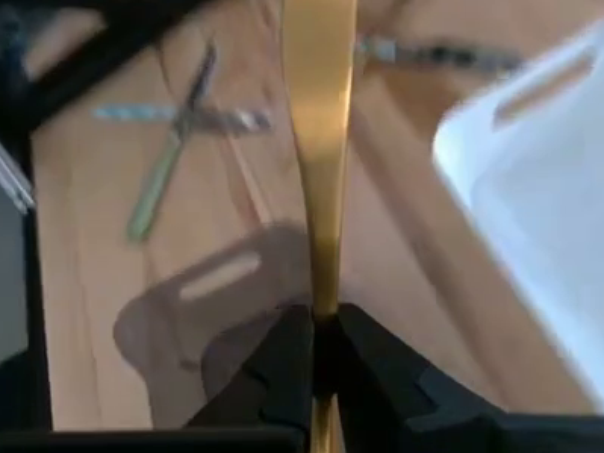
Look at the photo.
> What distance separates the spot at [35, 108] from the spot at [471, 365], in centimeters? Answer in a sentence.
As the crow flies, the spot at [35, 108] to the spot at [471, 365] is 53.0 centimeters.
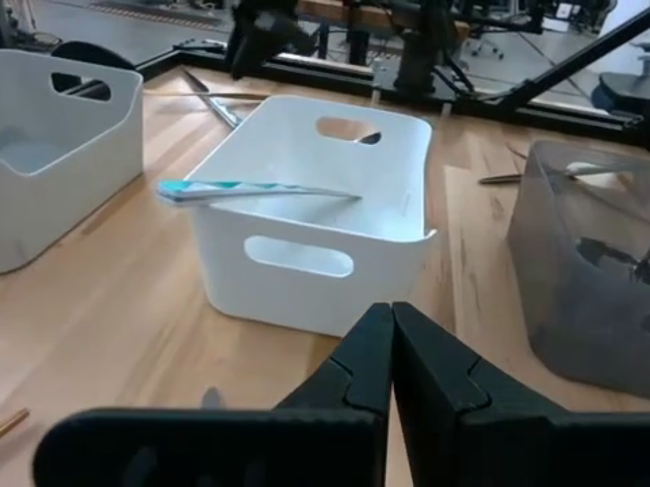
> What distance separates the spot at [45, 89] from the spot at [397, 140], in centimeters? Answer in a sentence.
As the crow flies, the spot at [45, 89] to the spot at [397, 140] is 31.4 centimeters.
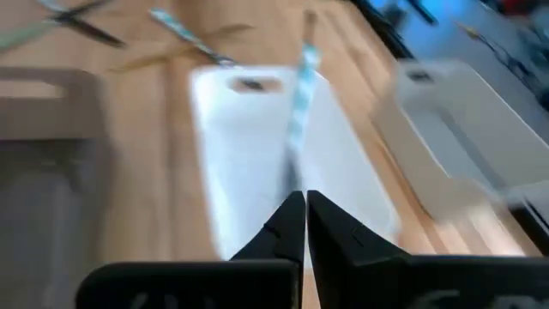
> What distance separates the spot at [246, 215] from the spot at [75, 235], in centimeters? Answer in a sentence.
As the crow flies, the spot at [246, 215] to the spot at [75, 235] is 14.8 centimeters.
